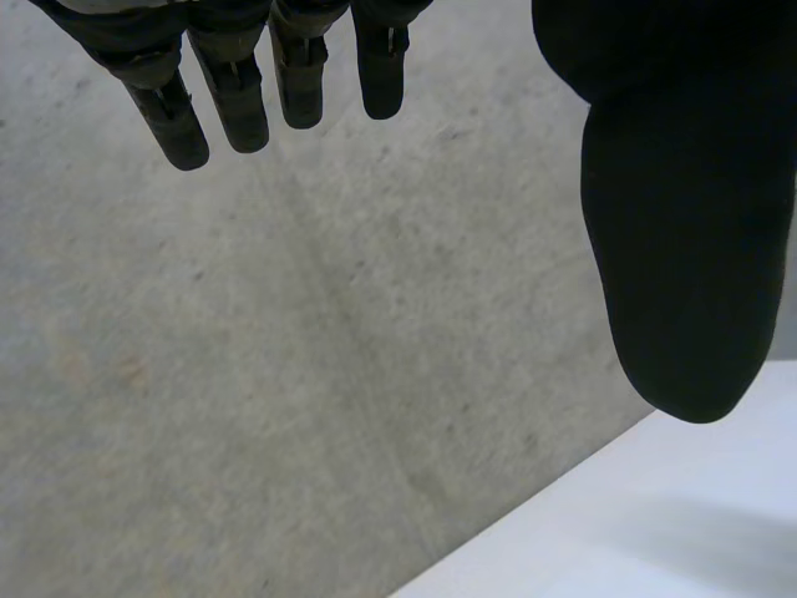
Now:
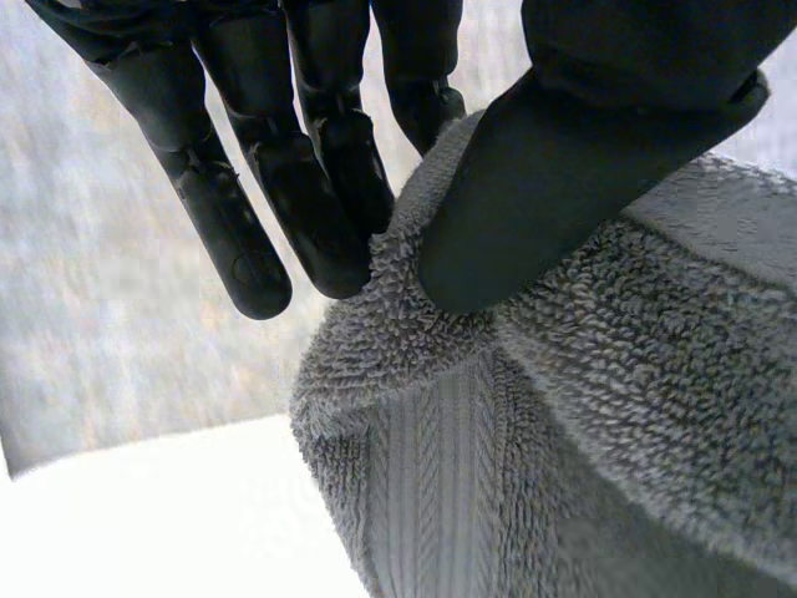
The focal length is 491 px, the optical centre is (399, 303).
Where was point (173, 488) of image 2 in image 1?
out of view
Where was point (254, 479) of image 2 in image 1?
out of view
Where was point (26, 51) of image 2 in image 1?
out of view
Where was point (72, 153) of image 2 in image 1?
out of view
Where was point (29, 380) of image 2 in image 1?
out of view
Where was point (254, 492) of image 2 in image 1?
out of view
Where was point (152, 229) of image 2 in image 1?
[79, 530]
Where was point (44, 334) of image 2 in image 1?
out of view
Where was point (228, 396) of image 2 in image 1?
out of view
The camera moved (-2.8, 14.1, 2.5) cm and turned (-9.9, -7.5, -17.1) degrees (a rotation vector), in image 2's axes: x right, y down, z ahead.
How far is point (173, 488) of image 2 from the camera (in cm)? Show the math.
In image 1: out of view, so can't triangulate
Estimated depth ~ 47.9 cm
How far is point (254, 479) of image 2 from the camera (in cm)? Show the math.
In image 1: out of view, so can't triangulate
Estimated depth ~ 47.8 cm
